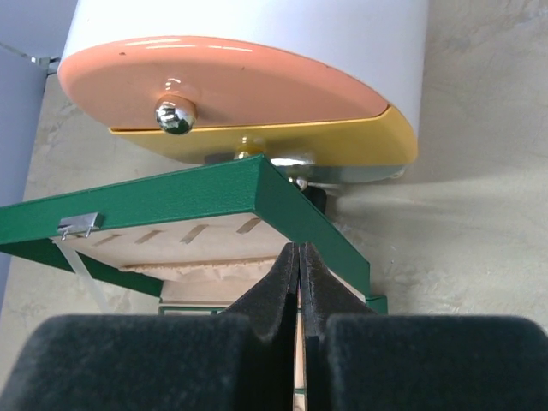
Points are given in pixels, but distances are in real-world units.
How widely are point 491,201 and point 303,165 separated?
0.164 m

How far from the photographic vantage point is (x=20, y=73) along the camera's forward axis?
72.5cm

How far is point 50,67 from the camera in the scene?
2.356 ft

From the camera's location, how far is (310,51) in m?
0.155

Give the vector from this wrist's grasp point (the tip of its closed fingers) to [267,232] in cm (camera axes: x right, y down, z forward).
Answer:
(-1.4, -0.2, 7.1)

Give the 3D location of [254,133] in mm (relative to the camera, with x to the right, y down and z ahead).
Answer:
(-12, -45, 234)

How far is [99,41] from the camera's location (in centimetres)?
17.9

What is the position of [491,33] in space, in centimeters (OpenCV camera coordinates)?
(20.0, -15.8, 32.7)

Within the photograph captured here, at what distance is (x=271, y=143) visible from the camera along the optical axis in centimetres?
24.7

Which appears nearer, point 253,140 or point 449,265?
point 253,140

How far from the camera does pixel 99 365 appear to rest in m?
0.032

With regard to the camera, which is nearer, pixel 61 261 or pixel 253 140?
pixel 253 140

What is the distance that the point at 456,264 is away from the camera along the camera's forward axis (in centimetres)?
30.9

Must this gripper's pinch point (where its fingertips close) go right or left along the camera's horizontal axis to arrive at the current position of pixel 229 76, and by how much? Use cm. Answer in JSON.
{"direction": "left", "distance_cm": 3.0}

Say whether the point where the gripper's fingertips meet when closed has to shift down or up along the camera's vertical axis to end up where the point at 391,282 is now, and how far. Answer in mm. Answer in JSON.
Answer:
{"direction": "down", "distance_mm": 53}

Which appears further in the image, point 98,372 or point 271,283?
point 271,283

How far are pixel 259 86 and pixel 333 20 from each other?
0.043 metres

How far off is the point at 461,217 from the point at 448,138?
75mm

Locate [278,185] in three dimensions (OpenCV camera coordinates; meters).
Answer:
(0.003, -0.010, 0.179)

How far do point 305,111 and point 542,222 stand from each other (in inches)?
8.97

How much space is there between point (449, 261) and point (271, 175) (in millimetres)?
216

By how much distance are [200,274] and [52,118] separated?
515 mm

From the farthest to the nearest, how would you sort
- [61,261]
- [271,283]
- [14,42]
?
[14,42] → [61,261] → [271,283]

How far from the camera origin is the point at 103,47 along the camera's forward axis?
0.178m

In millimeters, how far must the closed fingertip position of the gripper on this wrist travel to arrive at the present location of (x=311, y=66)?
77

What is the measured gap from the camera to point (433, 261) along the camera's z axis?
320 millimetres

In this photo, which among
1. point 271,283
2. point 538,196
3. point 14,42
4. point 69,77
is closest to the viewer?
point 271,283
